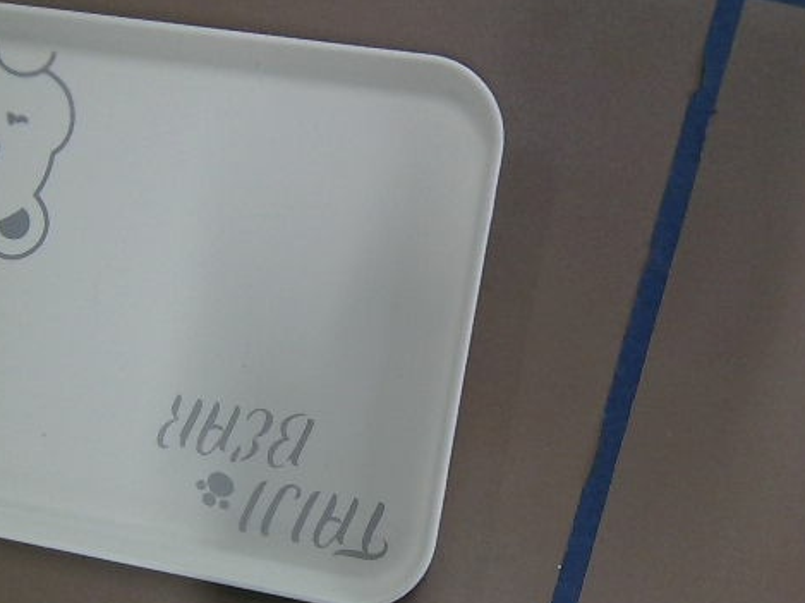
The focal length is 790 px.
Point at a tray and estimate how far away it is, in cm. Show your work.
Position in the image: (162, 261)
Endpoints: (112, 559), (176, 27)
Apparent size = sqrt((176 - 112)^2 + (559 - 27)^2) = 536 px
Real size ≈ 22.3 cm
Depth = focal length * real size / apparent size = 790 * 22.3 / 536 = 32.9 cm
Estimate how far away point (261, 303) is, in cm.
33.0
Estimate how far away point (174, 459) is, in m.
0.34
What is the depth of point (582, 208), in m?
0.32
